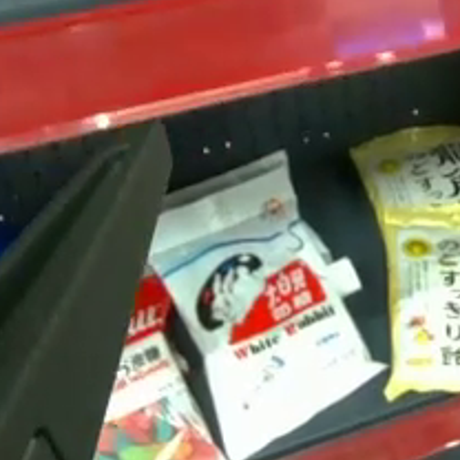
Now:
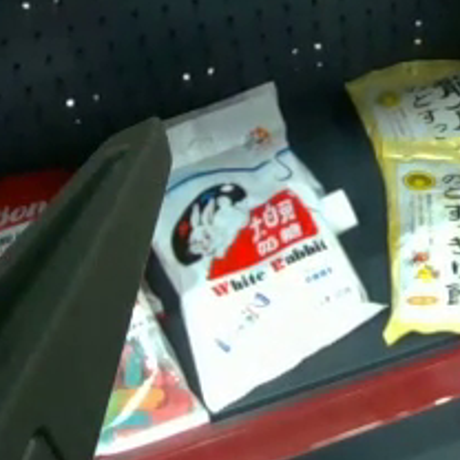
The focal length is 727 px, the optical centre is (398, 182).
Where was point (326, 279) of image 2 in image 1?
[333, 343]
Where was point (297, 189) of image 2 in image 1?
[307, 258]
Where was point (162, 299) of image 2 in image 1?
[187, 359]
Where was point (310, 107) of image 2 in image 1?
[318, 172]
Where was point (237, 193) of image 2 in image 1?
[254, 263]
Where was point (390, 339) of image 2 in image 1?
[390, 397]
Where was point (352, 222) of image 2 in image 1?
[356, 286]
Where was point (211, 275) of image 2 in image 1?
[231, 340]
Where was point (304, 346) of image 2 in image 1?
[314, 403]
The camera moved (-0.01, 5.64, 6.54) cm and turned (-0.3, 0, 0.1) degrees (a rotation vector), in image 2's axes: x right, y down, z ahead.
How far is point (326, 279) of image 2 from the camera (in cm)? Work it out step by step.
Match in image 1: (333, 343)
Lens distortion: small
Without the rotation = (333, 343) rotated by (0.3, 0, -0.1) degrees = (333, 339)
Disparity in y = 339 - 279 = 60 px
Pixels from centre = 339 - 182 = 157 px
Depth = (focal length * move down - pixels from centre * move ahead) / disparity = (727 * 5.64 - 157 * 6.54) / 60 = (4100.28 - 1026.78) / 60 = 3073.5 / 60 = 51.2 cm
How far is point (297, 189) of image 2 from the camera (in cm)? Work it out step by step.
Match in image 1: (307, 258)
Lens distortion: small
Without the rotation = (307, 258) rotated by (0.3, 0, -0.1) degrees = (307, 254)
Disparity in y = 254 - 189 = 65 px
Pixels from centre = 254 - 182 = 72 px
Depth = (focal length * move down - pixels from centre * move ahead) / disparity = (727 * 5.64 - 72 * 6.54) / 65 = (4100.28 - 470.88) / 65 = 3629.4 / 65 = 55.8 cm
